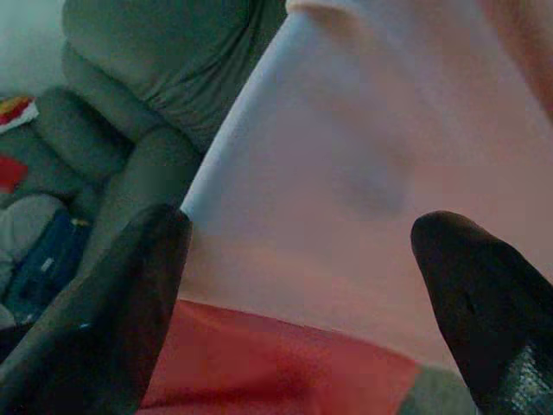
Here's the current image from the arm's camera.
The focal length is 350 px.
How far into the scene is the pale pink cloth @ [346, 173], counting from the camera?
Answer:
11.0 centimeters
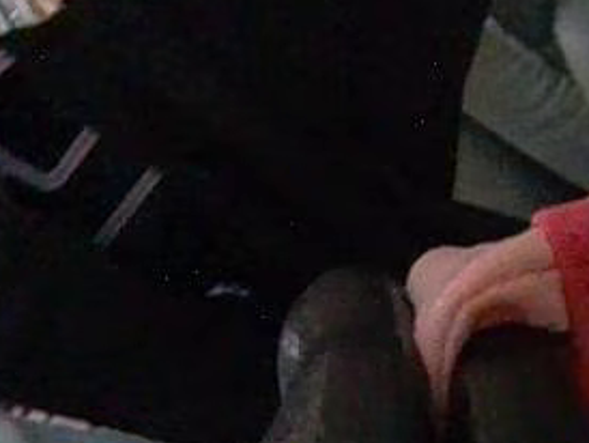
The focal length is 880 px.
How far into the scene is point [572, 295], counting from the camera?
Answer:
7.7 centimeters
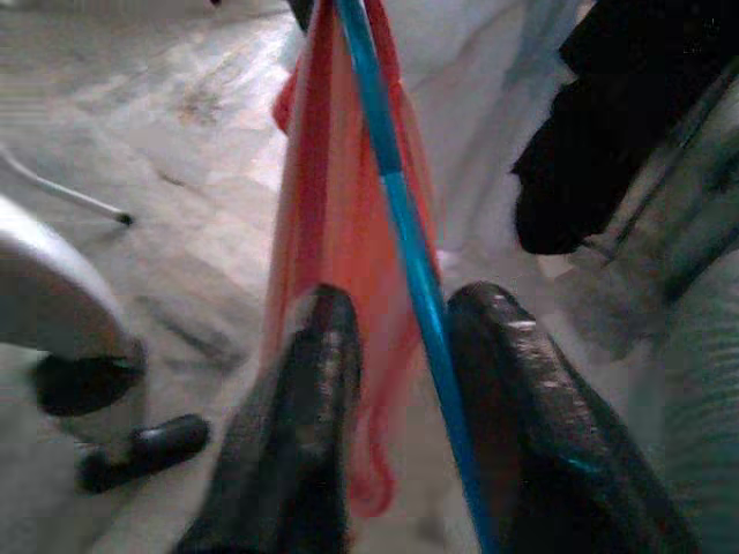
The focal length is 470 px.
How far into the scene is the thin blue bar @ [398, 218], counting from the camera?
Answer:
11.0 centimeters
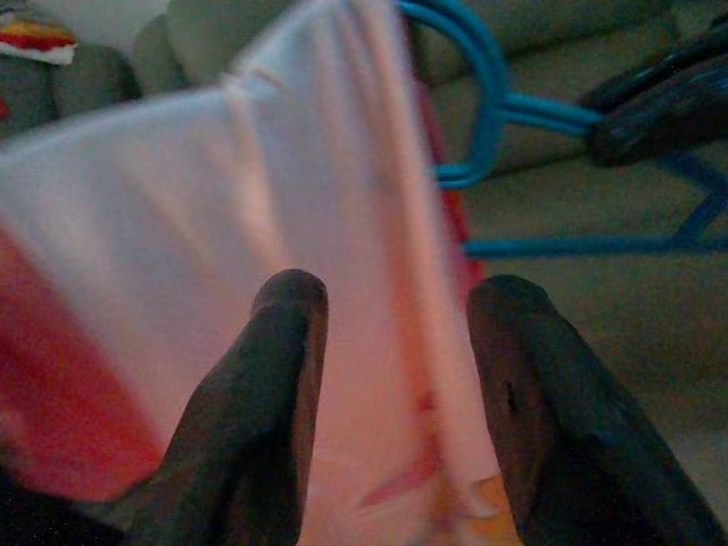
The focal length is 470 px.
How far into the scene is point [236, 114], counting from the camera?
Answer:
15.1 centimeters
